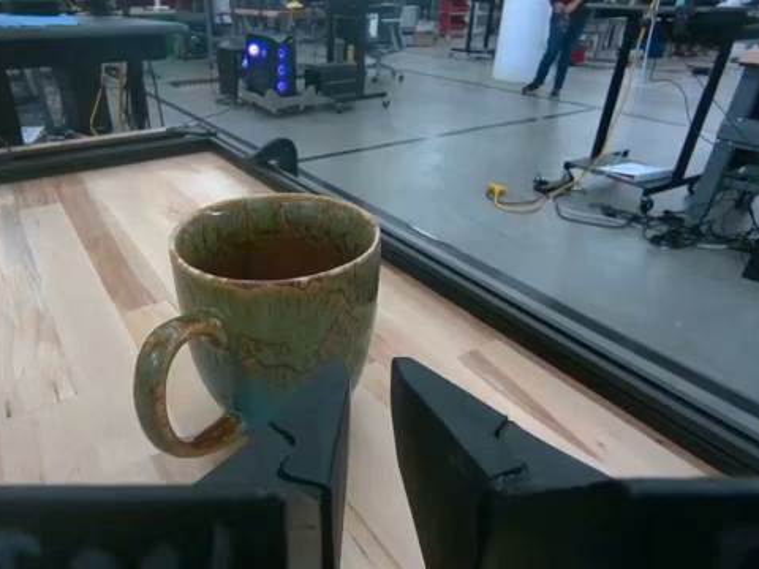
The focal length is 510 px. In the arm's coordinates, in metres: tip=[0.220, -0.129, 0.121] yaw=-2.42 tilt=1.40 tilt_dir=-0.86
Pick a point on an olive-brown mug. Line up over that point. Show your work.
Olive-brown mug: at (271, 308)
Going straight down, the gripper lands: below the picture
Gap right in the picture: about -0.028 m
Gap up in the picture: about 0.094 m
Picture right, in the arm's axes = (cos(yaw), sin(yaw)) = (cos(-2.42), sin(-2.42)) = (-0.751, -0.661)
Picture up, in the arm's axes = (-sin(yaw), cos(yaw)) = (0.661, -0.751)
Move = gap right * picture right + gap up * picture up = -0.028 * (-0.751, -0.661) + 0.094 * (0.661, -0.751) = (0.083, -0.052) m
New position = tip + move = (0.220, -0.129) + (0.083, -0.052) = (0.303, -0.181) m
Distance to move = sqrt(0.083^2 + (-0.052)^2) = 0.098 m
Lined up to begin with (within 0.02 m)? 0.098 >= 0.02, so no
